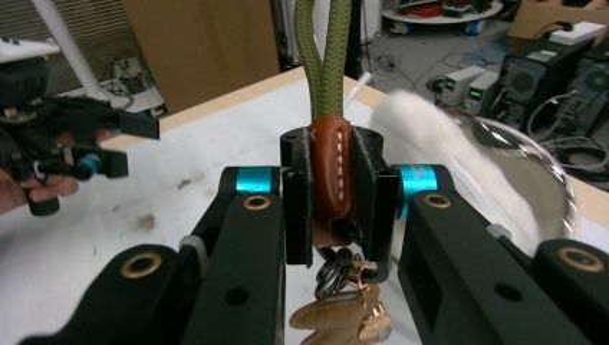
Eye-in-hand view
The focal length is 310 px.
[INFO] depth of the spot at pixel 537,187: 18.5 centimeters
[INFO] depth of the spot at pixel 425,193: 7.7 centimeters
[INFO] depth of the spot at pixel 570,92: 129.2 centimeters
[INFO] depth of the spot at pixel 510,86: 130.7 centimeters
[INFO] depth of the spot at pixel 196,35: 157.8 centimeters
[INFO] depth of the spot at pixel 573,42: 124.9 centimeters
